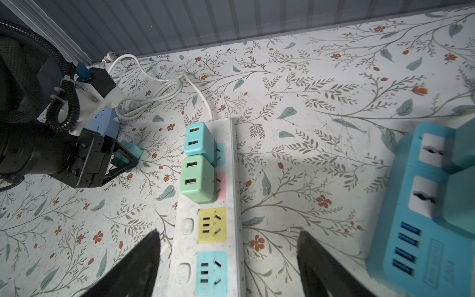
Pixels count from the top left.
How much more must the gripper move forward for its fingers to be level with the blue power strip?
=> about 0.031 meters
How far left or right, up or down, and forward or back must the fingertips move to reach the teal-blue charger seen at column 198, row 140?
=> left 0.033 meters / up 0.005 meters / forward 0.113 meters
From the tips of the fingers, how far forward along the approach axis is the yellow socket seen at column 212, row 224?
=> about 0.069 meters
what's the in-plane offset to the blue socket seen at column 210, row 272 from the tool tip's line
=> left 0.017 meters / down 0.095 meters
Is the robot's tool lined up with the green charger seen at column 197, row 180, allowing 0.01 meters of error? Return a boolean.
=> false
